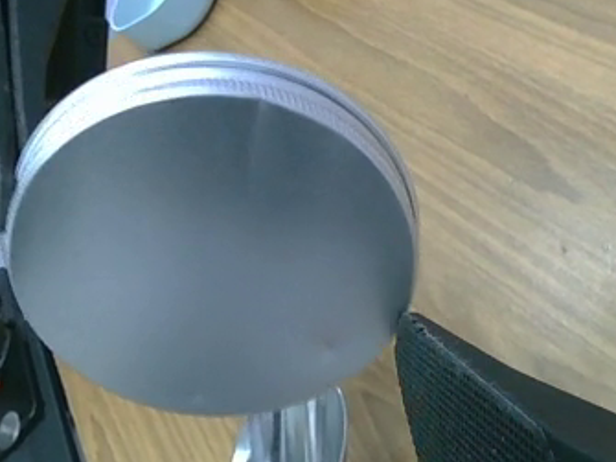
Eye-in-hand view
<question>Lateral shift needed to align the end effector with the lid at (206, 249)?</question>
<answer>0.2 inches to the right</answer>
